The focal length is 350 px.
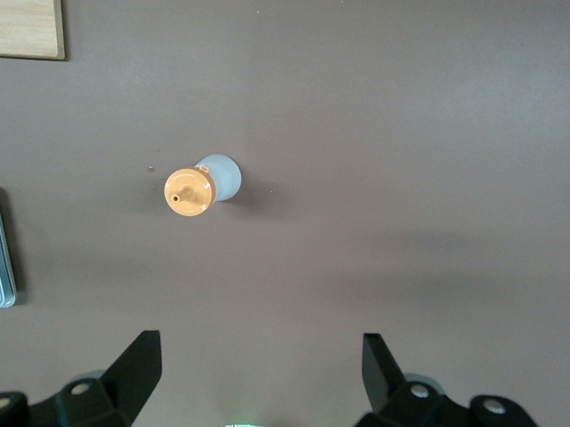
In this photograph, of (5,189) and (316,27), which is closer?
(316,27)

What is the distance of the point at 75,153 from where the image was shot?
0.528m

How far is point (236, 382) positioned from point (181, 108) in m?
0.471

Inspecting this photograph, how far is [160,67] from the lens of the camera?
19.64 inches

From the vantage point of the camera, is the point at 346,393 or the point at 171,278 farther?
the point at 346,393

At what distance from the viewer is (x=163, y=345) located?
0.596m

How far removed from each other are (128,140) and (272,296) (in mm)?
336

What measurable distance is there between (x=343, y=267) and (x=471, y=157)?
0.259m

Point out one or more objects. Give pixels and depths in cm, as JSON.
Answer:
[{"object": "bottle", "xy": [200, 186], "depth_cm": 37.4}]

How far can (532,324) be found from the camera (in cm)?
57.6

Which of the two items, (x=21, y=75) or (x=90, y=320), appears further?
(x=90, y=320)

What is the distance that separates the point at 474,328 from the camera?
579 millimetres

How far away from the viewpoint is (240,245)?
55.5 cm

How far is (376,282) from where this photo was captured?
56.4 centimetres

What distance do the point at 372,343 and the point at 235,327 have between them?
1.598 ft

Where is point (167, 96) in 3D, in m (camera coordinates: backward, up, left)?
(-0.508, 0.176, 0.177)

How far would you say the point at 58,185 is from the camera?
1.770 feet

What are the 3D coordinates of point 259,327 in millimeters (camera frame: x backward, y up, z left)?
(-586, -192, 47)
